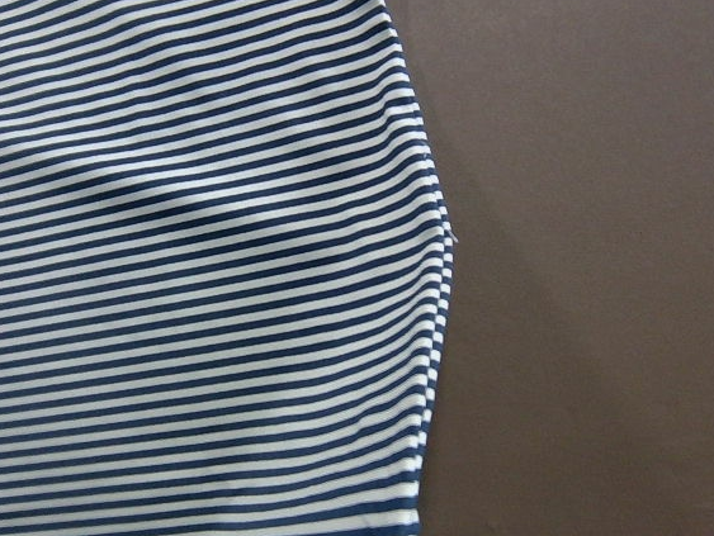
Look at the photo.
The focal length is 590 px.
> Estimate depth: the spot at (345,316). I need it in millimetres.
223 mm
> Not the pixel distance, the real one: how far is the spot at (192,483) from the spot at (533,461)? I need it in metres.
0.127 m
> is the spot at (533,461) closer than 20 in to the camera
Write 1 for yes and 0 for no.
1
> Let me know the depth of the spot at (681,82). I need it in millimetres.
215 mm
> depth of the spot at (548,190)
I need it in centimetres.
21.9 cm
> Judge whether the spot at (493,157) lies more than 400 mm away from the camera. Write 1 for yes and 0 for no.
0
